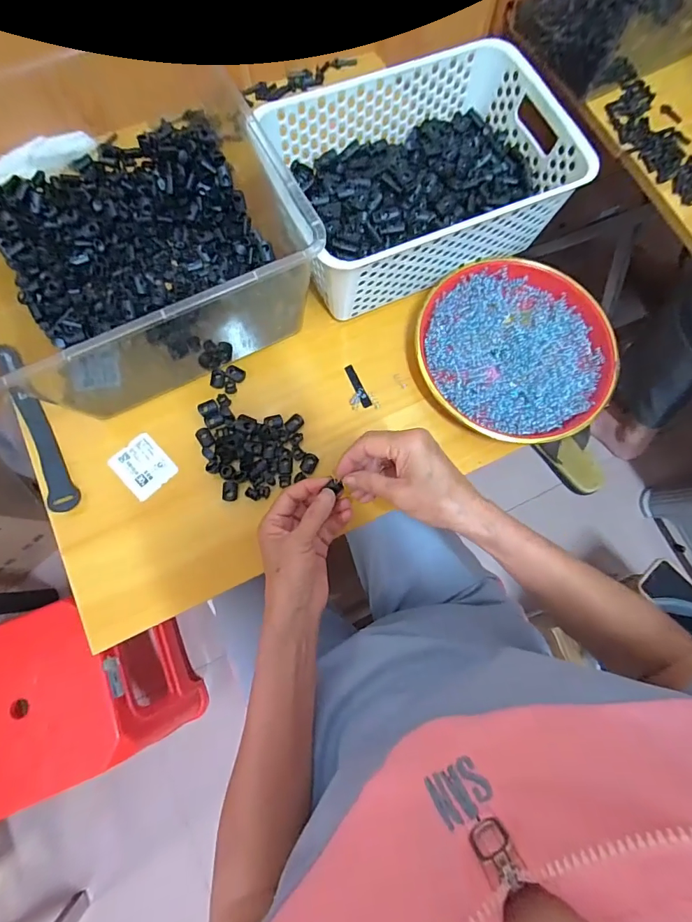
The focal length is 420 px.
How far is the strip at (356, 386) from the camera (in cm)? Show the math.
Edge pixels: (345, 367), (366, 408)
Physical size ≈ 5.2 cm
Size in pixels = √((366 − 345)² + (408 − 367)²) = 46 px
Distance from the camera = focal length × physical size / size in pixels = 420 × 5.2 / 46 = 47.5 cm
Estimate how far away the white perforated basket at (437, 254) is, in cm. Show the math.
Edge pixels: (314, 261), (598, 160)
Physical size ≈ 33.6 cm
Size in pixels = √((598 − 314)² + (261 − 160)²) = 301 px
Distance from the camera = focal length × physical size / size in pixels = 420 × 33.6 / 301 = 46.9 cm
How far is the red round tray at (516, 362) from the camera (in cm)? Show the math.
Edge pixels: (415, 351), (617, 351)
Physical size ≈ 22.6 cm
Size in pixels = 617 − 415 = 202 px
Distance from the camera = focal length × physical size / size in pixels = 420 × 22.6 / 202 = 47.0 cm
